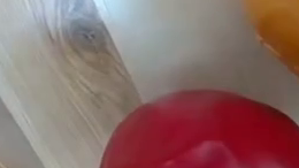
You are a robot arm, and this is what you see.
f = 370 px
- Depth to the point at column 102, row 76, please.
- About 12.9 cm.
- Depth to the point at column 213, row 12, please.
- About 12.2 cm.
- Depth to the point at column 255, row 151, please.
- About 7.9 cm.
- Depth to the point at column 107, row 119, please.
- About 13.3 cm.
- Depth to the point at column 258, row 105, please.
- About 9.3 cm.
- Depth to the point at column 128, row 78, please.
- About 12.9 cm.
